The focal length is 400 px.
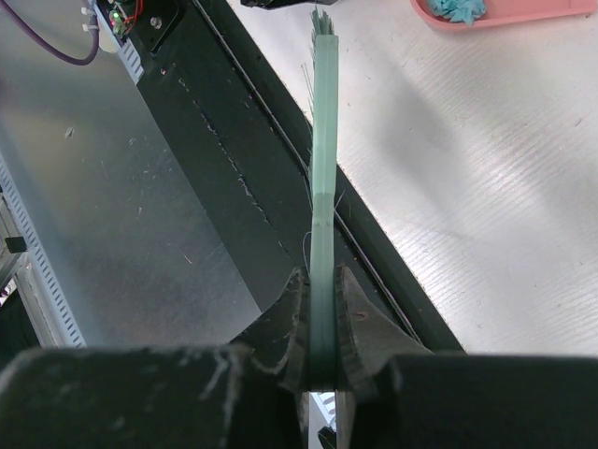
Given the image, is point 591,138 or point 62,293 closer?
point 591,138

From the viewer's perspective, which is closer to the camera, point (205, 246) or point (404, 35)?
point (404, 35)

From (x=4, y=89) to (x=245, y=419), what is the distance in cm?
87.2

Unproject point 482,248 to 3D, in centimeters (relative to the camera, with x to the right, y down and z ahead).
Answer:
(14.7, 1.9, 31.3)

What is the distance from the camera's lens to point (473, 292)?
1.044 feet

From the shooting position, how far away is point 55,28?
2.025ft

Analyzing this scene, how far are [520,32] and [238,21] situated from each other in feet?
0.919

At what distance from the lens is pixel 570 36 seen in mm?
271

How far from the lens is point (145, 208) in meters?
0.534

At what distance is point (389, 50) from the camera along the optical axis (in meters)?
0.344

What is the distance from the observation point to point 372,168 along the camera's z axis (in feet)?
1.179

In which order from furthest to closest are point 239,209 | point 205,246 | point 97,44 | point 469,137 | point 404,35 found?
1. point 97,44
2. point 205,246
3. point 239,209
4. point 404,35
5. point 469,137

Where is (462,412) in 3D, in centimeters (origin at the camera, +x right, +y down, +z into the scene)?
(1.3, 1.5, 3.0)

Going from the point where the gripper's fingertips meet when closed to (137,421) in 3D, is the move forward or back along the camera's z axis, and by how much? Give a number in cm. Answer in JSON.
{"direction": "back", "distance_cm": 11.7}

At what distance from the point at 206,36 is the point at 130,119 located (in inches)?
6.19

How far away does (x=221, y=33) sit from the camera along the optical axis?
0.453 m

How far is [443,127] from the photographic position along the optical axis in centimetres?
32.3

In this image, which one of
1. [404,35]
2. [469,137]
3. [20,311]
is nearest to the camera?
[469,137]

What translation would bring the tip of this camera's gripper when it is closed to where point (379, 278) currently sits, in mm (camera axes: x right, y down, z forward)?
(66, 31, 220)

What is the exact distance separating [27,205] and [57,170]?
0.108 m

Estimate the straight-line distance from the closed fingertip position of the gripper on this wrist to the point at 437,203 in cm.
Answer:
21.3

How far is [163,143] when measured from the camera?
1.660ft

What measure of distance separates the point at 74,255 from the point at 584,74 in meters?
0.666

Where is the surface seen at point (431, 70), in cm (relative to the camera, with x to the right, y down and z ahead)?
(11.0, -12.7, 32.6)

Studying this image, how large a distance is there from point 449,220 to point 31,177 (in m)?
0.666

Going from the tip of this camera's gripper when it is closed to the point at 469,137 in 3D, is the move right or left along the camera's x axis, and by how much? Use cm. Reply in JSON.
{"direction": "right", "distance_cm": 12.7}

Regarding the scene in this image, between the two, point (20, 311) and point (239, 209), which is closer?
point (239, 209)
